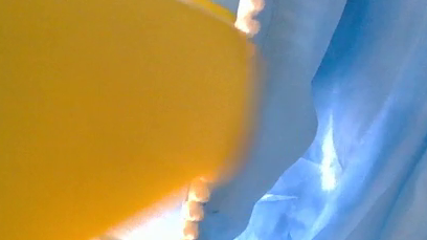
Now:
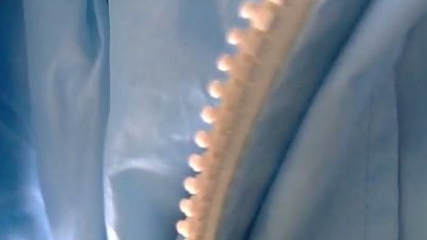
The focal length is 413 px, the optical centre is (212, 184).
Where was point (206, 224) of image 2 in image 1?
moved
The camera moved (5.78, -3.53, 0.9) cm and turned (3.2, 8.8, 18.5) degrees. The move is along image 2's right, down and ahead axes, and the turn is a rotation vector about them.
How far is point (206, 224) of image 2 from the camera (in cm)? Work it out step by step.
In image 1: it moved, so can't triangulate
Depth by eye: about 8.1 cm
